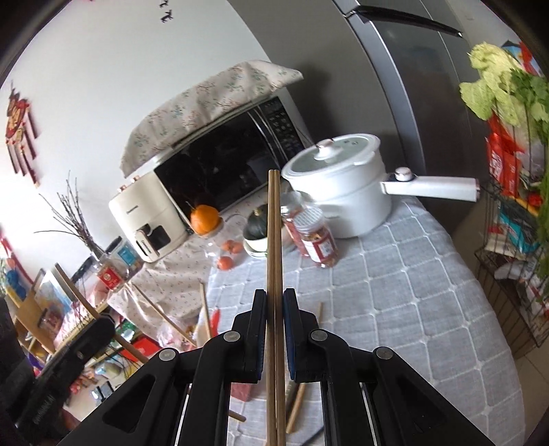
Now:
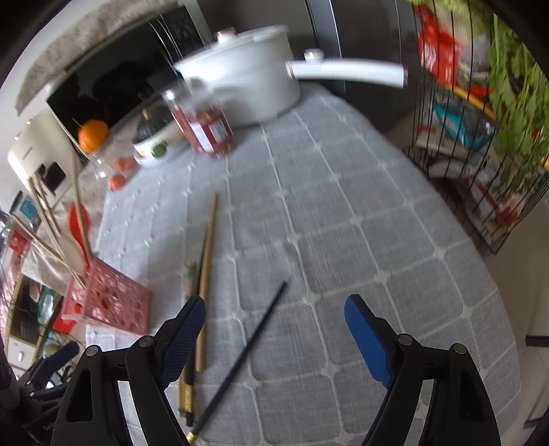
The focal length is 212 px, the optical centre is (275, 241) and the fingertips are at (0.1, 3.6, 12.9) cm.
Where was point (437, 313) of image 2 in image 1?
[465, 410]
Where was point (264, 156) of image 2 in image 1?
[362, 275]
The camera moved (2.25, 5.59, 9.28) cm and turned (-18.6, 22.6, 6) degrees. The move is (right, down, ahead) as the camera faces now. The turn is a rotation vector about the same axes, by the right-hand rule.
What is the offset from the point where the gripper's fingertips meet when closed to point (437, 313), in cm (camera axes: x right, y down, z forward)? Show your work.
Match in image 1: (465, 410)
Lens distortion: too large to triangulate
Depth by eye ≈ 14.7 cm
Right of the camera ≈ 15.1 cm
Down from the camera ≈ 6.7 cm
From the fingertips = (right, down, depth) - fingertips = (15.1, 6.7, 14.7) - (0.1, 3.6, 12.9) = (15.0, 3.1, 1.8) cm
Is that point where the fingertips would close? no
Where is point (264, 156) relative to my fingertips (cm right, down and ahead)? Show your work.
Match in image 1: (362, 275)
Lens distortion: too large to triangulate
Depth by eye ≈ 31.4 cm
Right of the camera ≈ -1.8 cm
Down from the camera ≈ -13.4 cm
From the fingertips = (right, down, depth) - fingertips = (-1.8, -13.4, 31.4) - (0.1, 3.6, 12.9) = (-1.9, -17.0, 18.5) cm
Is that point where the fingertips would close? no
